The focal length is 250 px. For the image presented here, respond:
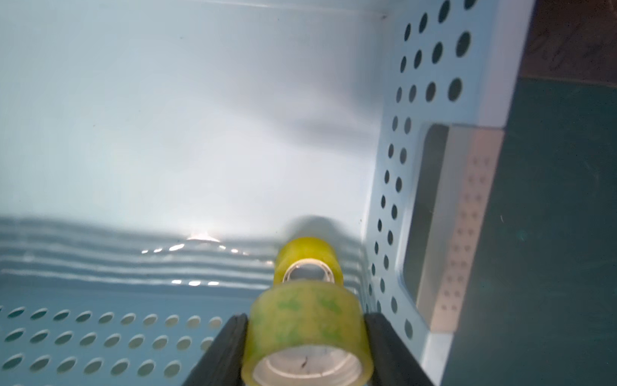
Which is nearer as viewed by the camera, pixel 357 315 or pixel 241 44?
pixel 357 315

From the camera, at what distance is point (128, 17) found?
141 millimetres

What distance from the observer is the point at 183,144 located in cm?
16.1

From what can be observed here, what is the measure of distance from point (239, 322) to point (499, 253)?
200 millimetres

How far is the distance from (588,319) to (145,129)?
36.4 cm

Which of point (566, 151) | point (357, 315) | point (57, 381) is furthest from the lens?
point (566, 151)

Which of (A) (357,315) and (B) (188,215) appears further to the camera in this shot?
(B) (188,215)

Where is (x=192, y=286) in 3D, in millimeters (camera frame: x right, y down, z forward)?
(-87, 66, 187)

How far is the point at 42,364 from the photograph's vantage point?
0.131 m

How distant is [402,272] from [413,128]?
7.0 cm

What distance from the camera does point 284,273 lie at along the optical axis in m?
0.168

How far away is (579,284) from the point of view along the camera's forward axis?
8.24 inches

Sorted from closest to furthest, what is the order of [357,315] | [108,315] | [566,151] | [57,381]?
[357,315] < [57,381] < [108,315] < [566,151]

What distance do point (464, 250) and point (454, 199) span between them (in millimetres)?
20

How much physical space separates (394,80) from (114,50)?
6.50 inches

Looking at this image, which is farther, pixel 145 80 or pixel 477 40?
pixel 145 80

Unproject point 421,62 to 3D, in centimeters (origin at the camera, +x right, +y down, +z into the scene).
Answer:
(5.2, -5.6, 12.0)

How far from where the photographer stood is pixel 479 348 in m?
0.221

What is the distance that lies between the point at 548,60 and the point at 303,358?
21.0cm

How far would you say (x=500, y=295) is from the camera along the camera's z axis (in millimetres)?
208

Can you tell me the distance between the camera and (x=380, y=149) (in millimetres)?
164

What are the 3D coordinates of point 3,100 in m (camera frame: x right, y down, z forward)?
(-0.188, -0.053, 0.147)

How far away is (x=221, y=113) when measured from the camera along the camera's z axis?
0.518ft
